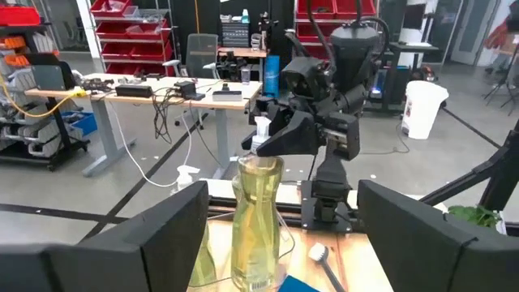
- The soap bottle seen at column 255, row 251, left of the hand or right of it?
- Left
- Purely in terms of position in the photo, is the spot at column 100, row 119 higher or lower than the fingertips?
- Higher
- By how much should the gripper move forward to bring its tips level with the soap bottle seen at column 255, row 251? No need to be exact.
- Roughly 8 in
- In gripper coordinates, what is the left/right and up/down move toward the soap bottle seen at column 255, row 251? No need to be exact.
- 1 in to the left, 9 in down
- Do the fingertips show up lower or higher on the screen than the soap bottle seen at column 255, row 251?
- Higher
